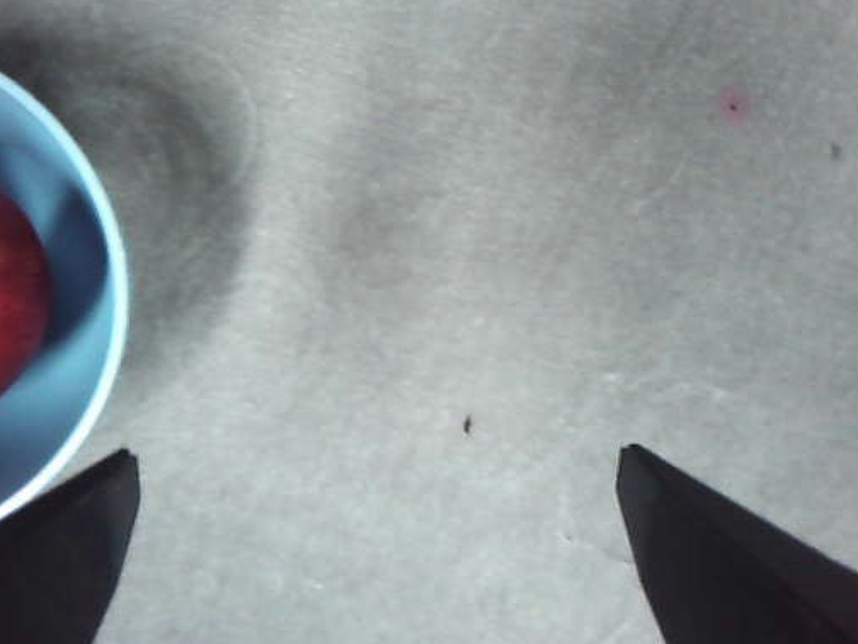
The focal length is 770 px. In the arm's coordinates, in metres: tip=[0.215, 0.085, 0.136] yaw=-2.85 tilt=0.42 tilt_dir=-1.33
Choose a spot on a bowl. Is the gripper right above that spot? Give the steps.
Bowl: pixel (77, 375)
Going straight down, the gripper lands at: (370, 400)
Gap right in the image ≈ -0.082 m
Gap up in the image ≈ 0.009 m
Image right, in the arm's axes = (cos(yaw), sin(yaw)) = (cos(-2.85), sin(-2.85)) = (-0.958, -0.287)
Image up, in the arm's axes = (-sin(yaw), cos(yaw)) = (0.287, -0.958)
Move = gap right × image right + gap up × image up = -0.082 × (-0.958, -0.287) + 0.009 × (0.287, -0.958) = (0.081, 0.015) m
New position = tip + move = (0.215, 0.085) + (0.081, 0.015) = (0.296, 0.100) m
Distance to move = √(0.081² + 0.015²) = 0.082 m
Lined up (within 0.02 m)? 0.082 ≥ 0.02, so no
